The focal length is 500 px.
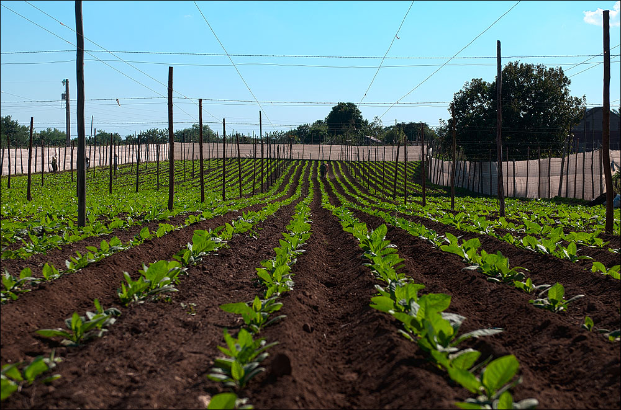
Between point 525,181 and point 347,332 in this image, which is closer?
point 347,332

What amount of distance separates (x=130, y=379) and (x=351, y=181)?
56.0 m

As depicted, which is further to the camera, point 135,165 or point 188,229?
point 135,165

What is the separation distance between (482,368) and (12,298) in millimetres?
4896

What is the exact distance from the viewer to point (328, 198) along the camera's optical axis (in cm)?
3628

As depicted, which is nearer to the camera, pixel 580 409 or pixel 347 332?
pixel 580 409

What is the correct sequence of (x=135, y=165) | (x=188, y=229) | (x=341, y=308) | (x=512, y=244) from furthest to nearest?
(x=135, y=165)
(x=188, y=229)
(x=512, y=244)
(x=341, y=308)

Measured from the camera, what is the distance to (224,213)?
17.9 m

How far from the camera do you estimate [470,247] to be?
8430mm

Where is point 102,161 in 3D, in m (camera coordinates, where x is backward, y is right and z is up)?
(-67.00, -27.82, 5.80)

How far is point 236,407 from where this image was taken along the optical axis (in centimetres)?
333

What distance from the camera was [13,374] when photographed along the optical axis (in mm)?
3533

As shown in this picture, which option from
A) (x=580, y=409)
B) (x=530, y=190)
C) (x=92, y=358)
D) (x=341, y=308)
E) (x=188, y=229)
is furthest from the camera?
(x=530, y=190)

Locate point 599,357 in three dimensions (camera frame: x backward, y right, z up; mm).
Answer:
(-4297, 2475, -1308)

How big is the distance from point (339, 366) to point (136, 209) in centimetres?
1417

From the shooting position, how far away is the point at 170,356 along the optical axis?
4.39m

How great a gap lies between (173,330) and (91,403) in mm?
1660

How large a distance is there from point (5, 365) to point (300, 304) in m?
3.08

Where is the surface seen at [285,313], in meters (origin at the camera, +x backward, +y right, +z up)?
(-5.45, -0.27, -1.18)

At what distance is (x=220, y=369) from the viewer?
386 cm

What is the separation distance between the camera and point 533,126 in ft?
172

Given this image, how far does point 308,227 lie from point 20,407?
843 cm

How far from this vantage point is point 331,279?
827 centimetres
